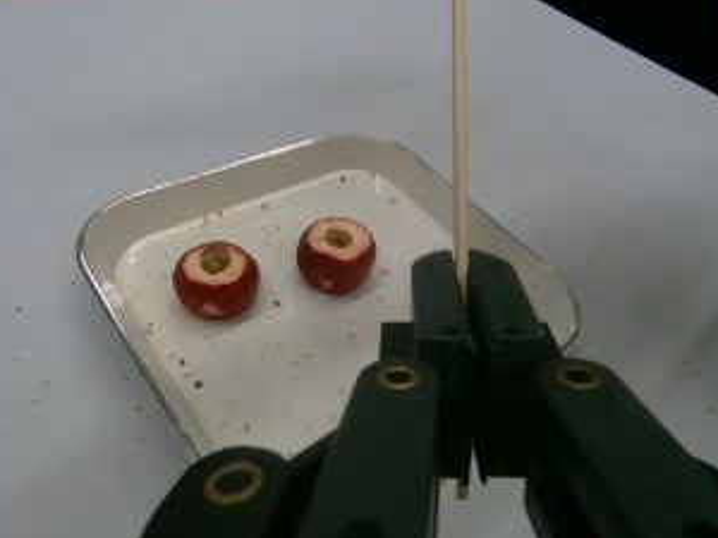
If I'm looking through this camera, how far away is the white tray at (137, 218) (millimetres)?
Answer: 214 millimetres.
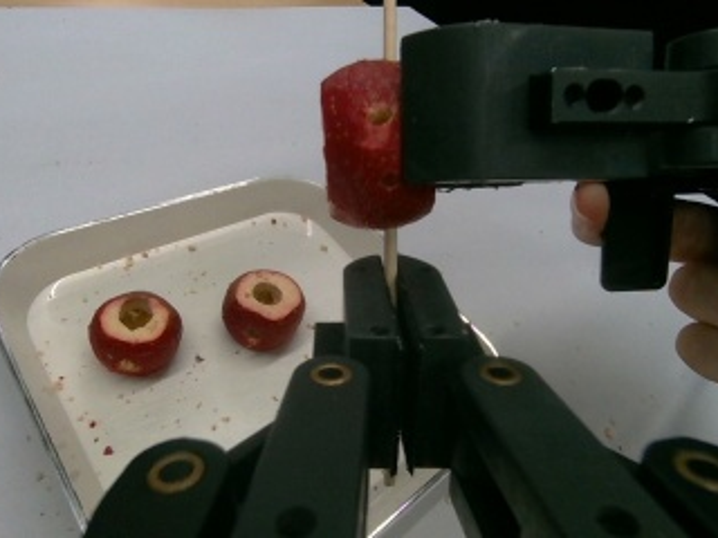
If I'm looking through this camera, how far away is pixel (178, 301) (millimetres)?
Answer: 190 millimetres.
